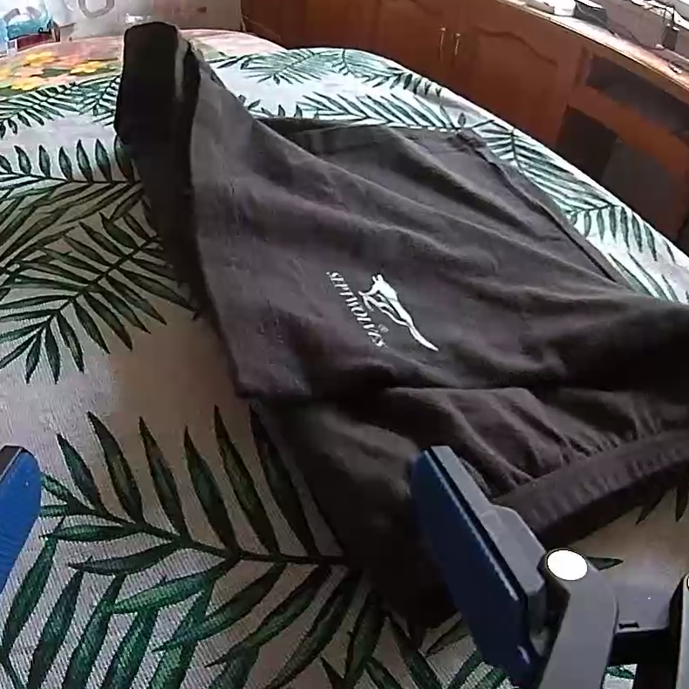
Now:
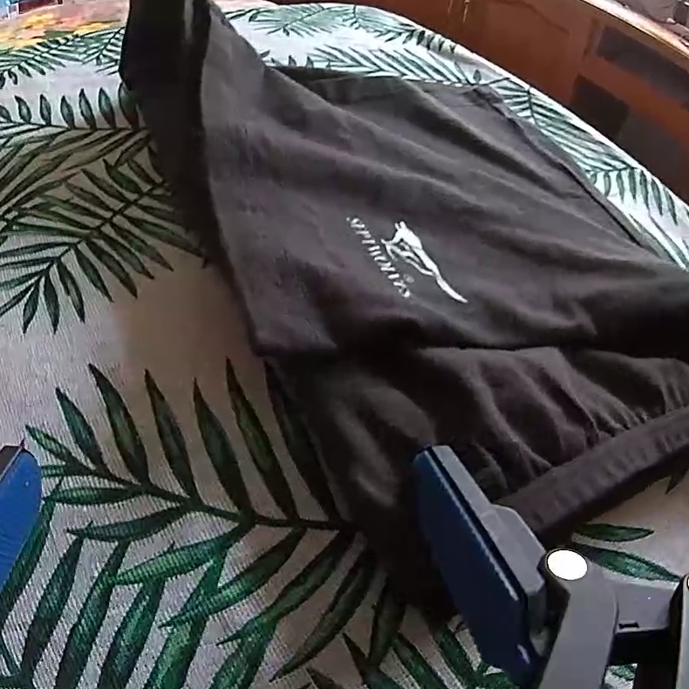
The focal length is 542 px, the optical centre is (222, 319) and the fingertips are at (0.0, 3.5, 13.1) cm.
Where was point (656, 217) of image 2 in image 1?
[635, 254]
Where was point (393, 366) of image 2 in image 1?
[370, 408]
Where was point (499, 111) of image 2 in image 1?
[481, 155]
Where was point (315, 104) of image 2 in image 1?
[299, 157]
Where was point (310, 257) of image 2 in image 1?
[292, 308]
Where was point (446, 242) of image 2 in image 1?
[421, 292]
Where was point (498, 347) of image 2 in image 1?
[468, 387]
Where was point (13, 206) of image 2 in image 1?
[15, 258]
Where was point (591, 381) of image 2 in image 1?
[562, 412]
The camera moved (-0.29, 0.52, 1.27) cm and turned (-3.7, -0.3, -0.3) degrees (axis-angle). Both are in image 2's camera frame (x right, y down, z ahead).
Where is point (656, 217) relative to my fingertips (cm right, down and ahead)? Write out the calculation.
In image 1: (635, 254)
Lens distortion: too large to triangulate
Depth by eye ≈ 21.4 cm
Right of the camera ≈ 22.9 cm
Down from the camera ≈ -5.4 cm
From the fingertips = (right, down, depth) - fingertips = (22.9, -5.4, 21.4) - (0.0, 3.5, 13.1) = (22.9, -8.9, 8.3) cm
If I closed now, would that point be between the fingertips? no
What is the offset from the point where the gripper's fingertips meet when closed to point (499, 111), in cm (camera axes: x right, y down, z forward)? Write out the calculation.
In image 1: (481, 155)
Lens distortion: too large to triangulate
Depth by eye ≈ 26.5 cm
Right of the camera ≈ 15.9 cm
Down from the camera ≈ -12.0 cm
From the fingertips = (right, down, depth) - fingertips = (15.9, -12.0, 26.5) - (0.0, 3.5, 13.1) = (15.9, -15.5, 13.4) cm
If I closed now, would that point be between the fingertips? no
